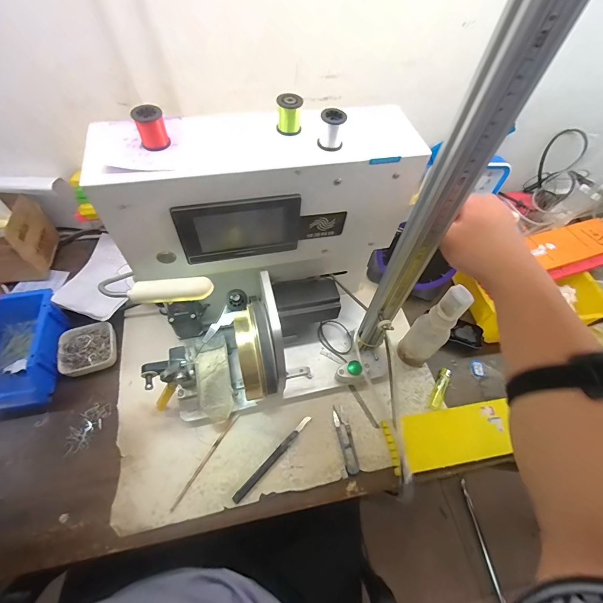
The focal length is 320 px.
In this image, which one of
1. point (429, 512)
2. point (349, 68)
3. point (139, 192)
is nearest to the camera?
point (139, 192)

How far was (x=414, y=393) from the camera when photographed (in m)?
0.557

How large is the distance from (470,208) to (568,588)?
1.037 feet

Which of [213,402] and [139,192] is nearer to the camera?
[139,192]

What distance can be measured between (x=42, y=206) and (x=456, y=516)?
55.05 inches

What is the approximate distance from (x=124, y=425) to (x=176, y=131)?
0.427 metres

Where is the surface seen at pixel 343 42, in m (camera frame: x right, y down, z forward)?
(0.069, -0.429, 0.524)

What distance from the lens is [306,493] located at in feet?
1.519

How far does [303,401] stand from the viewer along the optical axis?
534mm

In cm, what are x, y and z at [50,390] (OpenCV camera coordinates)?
(-38.7, 13.7, 48.9)

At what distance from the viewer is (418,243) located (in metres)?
0.338

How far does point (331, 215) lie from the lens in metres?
0.385

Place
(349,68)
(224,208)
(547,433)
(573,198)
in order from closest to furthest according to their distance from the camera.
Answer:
(547,433) → (224,208) → (349,68) → (573,198)

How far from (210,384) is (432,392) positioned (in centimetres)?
38.2

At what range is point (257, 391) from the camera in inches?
15.56

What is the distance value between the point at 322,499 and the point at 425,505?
859 mm

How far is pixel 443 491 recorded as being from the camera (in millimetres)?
1081

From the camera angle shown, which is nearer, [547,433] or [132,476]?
[547,433]

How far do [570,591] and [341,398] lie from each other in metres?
0.363

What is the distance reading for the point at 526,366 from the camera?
27.9 cm

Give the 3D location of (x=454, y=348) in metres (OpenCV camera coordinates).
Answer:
(0.301, 0.093, 0.623)

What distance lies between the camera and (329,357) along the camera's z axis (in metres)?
0.561

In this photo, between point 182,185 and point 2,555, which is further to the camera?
point 2,555
